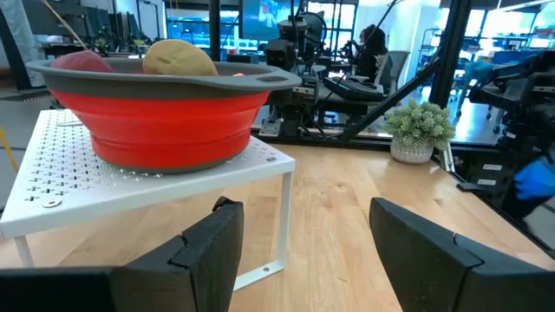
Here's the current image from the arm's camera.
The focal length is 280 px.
Q1. Which is further into the scene, the point at 330,112 or the point at 367,299?
A1. point at 330,112

Q2. Need depth of the point at 237,150 from the camera. (in centimeters) A rough figure will do. Just the number.
A2. 25

Q3. Tell me which of the point at 344,138 and the point at 448,148 sits nearer to the lens.
A3. point at 448,148

Q4. What distance separates the point at 263,146 from the camera, in centimeters? A rough figure will do. Just the number.
A4. 31

Q5. Please give distance of the point at 344,138 from the point at 448,148. (in centimeters) A rough figure will do. Just the number.
A5. 24

Q6. How far into the scene is the point at 178,112, counting from the camera, in centimeters? A rough figure will do. Just the number.
A6. 18

